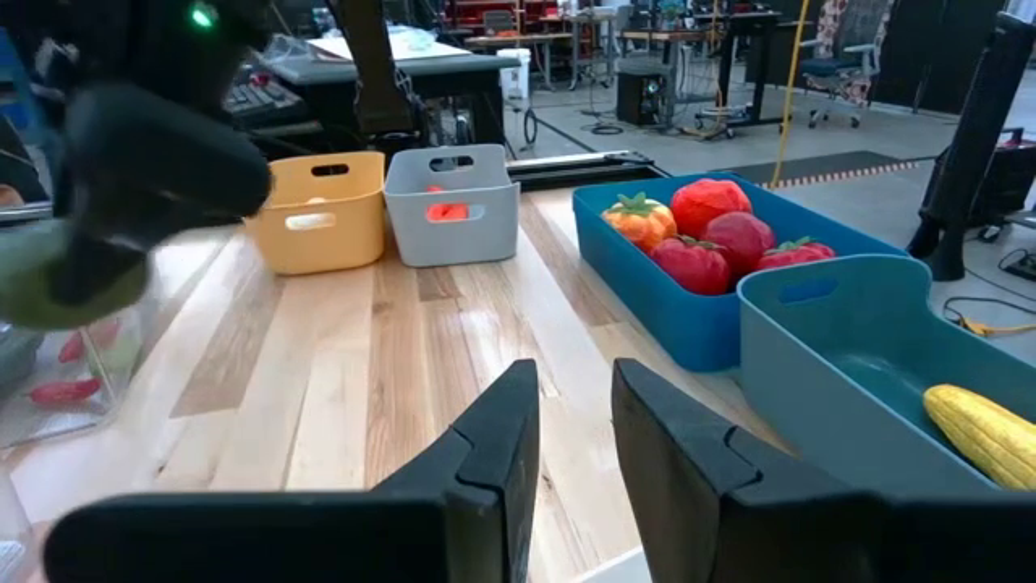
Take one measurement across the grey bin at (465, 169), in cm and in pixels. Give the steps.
Real size ≈ 12.7 cm
Edge pixels: (388, 210), (517, 200)
Apparent size = √((517 − 388)² + (210 − 200)²) = 129 px
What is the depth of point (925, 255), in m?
2.537
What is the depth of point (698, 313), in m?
0.349
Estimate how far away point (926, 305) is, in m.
0.341
